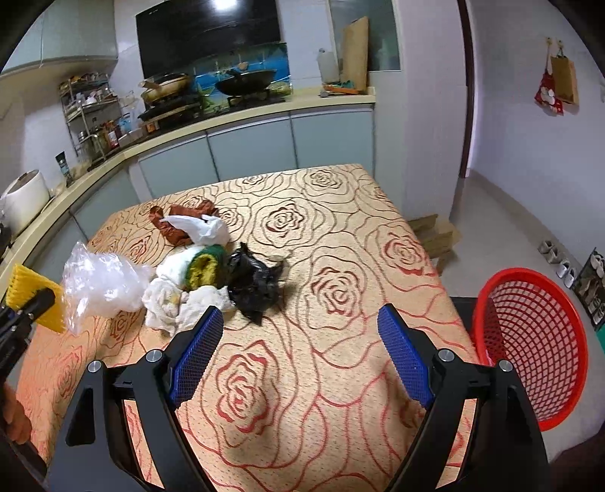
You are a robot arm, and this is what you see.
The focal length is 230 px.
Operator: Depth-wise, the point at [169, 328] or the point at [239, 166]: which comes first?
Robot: the point at [169, 328]
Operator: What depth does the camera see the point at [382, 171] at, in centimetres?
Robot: 100.0 cm
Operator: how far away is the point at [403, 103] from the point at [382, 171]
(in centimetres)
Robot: 37.9 cm
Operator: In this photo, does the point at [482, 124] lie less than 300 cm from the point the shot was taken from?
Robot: yep
